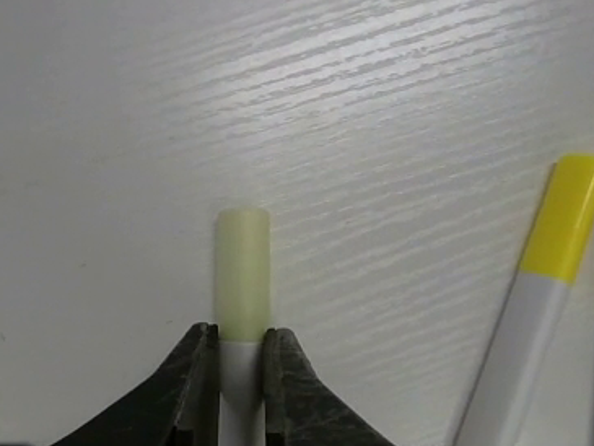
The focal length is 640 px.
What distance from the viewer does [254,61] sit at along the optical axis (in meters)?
0.153

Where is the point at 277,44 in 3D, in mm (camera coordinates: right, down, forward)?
(-5, -42, 154)

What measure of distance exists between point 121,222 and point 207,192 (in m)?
0.021

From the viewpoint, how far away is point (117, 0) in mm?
152

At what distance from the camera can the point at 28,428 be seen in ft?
0.471

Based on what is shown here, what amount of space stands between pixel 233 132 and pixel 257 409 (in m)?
0.065

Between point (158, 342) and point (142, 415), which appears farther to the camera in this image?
point (158, 342)

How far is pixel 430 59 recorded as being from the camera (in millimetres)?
156

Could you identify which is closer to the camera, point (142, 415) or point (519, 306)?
point (142, 415)

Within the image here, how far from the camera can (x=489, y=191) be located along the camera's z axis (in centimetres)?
15.5

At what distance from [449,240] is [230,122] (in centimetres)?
5.9

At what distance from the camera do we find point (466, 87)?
0.156 m

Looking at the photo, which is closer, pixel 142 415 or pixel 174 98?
pixel 142 415

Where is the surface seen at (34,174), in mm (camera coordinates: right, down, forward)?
(-62, -11, 148)

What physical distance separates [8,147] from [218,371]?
7.2cm

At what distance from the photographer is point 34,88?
149 mm

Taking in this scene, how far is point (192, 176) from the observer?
150 millimetres

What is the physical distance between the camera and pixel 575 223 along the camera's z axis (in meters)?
0.149

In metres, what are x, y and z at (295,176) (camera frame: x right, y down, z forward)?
(-0.001, -0.011, 0.152)

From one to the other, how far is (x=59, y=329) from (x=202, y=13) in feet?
0.268

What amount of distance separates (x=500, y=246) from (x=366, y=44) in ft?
0.189
